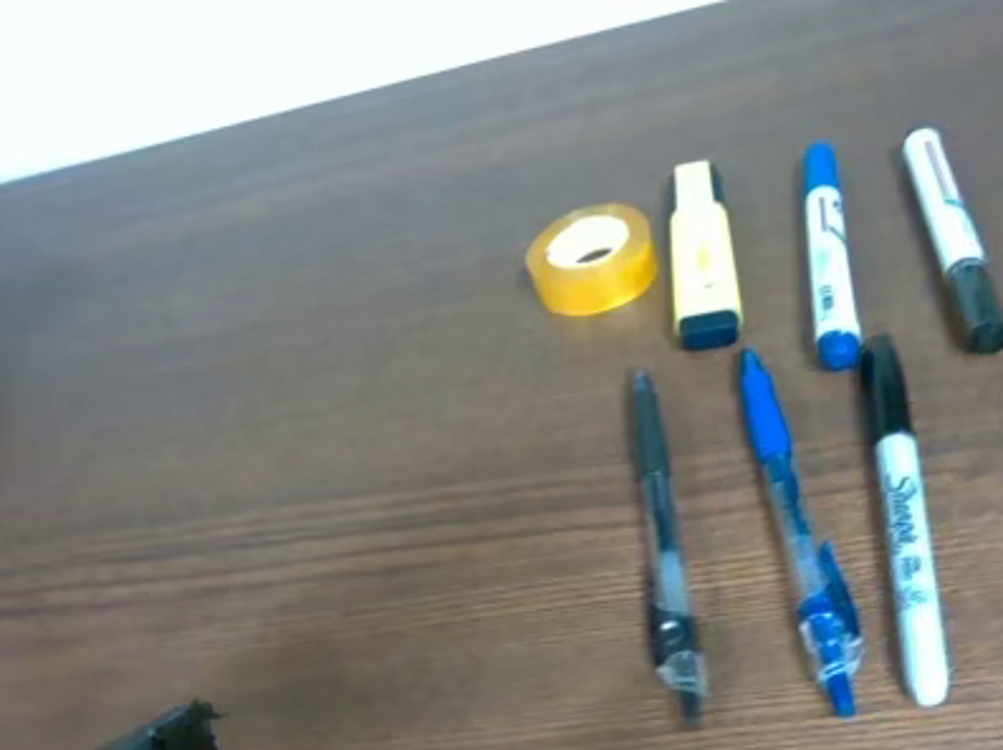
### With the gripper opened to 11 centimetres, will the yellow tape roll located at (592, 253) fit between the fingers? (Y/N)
Y.

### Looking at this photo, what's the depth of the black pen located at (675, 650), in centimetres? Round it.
23 centimetres.

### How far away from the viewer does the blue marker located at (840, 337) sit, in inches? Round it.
12 inches.

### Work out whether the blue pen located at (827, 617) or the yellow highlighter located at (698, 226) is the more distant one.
The yellow highlighter.

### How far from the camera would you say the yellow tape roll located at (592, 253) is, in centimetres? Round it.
36 centimetres.

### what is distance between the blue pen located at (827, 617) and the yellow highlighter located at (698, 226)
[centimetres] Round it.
19 centimetres.

